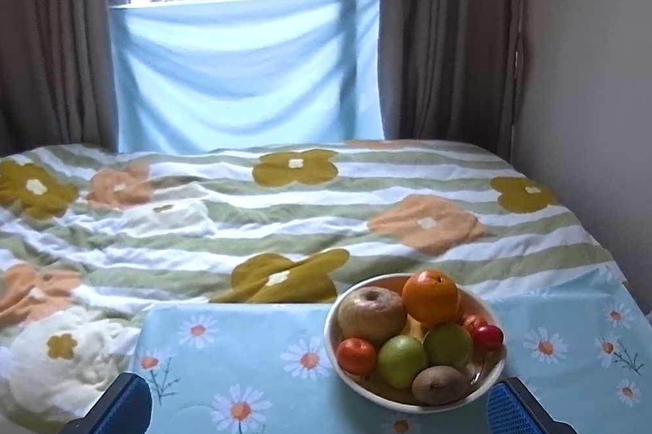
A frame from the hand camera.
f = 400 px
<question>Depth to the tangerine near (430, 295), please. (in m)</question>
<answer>The tangerine near (430, 295) sits about 0.384 m away.</answer>
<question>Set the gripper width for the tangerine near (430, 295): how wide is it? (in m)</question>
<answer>I'd say 0.059 m.</answer>
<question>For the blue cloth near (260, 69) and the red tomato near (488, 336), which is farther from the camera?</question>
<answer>The blue cloth, by depth.</answer>
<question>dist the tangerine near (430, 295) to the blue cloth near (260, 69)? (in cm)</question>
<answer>About 139.7 cm apart.</answer>
